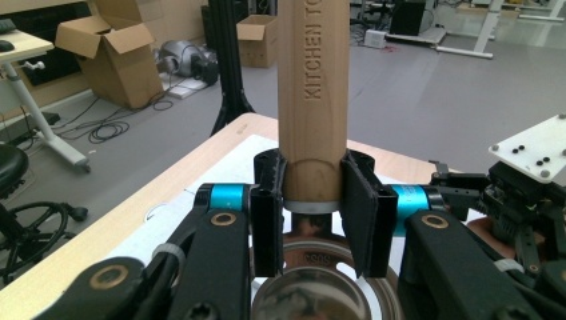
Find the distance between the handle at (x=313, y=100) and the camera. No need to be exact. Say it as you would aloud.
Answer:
Nine centimetres.
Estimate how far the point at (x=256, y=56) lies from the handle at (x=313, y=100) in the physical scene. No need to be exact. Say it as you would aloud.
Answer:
Two hundred fifty-nine centimetres.
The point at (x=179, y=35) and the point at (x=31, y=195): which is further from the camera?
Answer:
The point at (x=179, y=35).
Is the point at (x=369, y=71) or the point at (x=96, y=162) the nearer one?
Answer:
The point at (x=96, y=162).
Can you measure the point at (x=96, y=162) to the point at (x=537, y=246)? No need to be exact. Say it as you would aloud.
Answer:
One hundred eighty centimetres.
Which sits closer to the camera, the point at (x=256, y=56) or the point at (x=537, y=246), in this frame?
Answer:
The point at (x=537, y=246).
